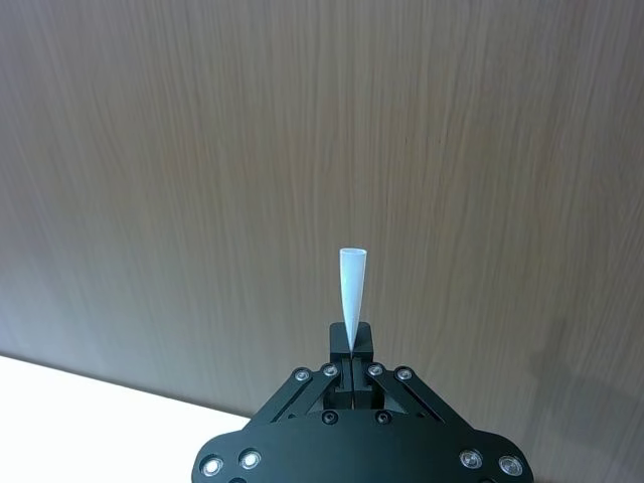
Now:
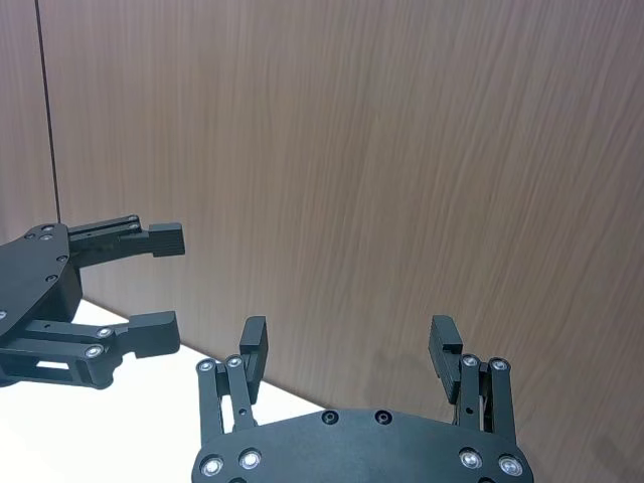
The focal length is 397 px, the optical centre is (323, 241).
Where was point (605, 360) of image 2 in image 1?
[489, 342]
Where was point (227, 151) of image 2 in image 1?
[86, 192]
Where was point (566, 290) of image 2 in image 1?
[440, 284]
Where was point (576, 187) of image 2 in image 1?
[426, 186]
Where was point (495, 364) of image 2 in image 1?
on the gripper
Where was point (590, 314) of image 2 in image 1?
[466, 303]
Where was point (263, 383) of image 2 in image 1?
[193, 406]
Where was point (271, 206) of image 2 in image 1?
[146, 241]
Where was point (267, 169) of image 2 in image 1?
[130, 205]
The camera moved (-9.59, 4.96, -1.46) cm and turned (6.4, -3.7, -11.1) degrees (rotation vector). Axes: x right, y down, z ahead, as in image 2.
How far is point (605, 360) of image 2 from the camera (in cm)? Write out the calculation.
In image 1: (489, 342)
Lens distortion: small
With the camera's turn undone = (489, 342) rotated by (-6.4, 3.7, 11.1) degrees = (499, 430)
Parallax in x = 499 - 605 = -106 px
Pixels from centre = 499 - 323 = 176 px
Depth = (focal length * move right - pixels from centre * move ahead) / parallax = (397 * (-9.59) - 176 * (-1.46)) / (-106) = (-3807.23 - (-256.96)) / (-106) = -3550.27 / (-106) = 33.5 cm
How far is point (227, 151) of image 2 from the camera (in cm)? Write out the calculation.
In image 1: (86, 192)
Lens distortion: small
With the camera's turn undone = (86, 192) rotated by (-6.4, 3.7, 11.1) degrees = (131, 197)
Parallax in x = 131 - 227 = -96 px
Pixels from centre = 131 - 323 = -192 px
Depth = (focal length * move right - pixels from centre * move ahead) / parallax = (397 * (-9.59) - (-192) * (-1.46)) / (-96) = (-3807.23 - 280.32) / (-96) = -4087.55 / (-96) = 42.6 cm
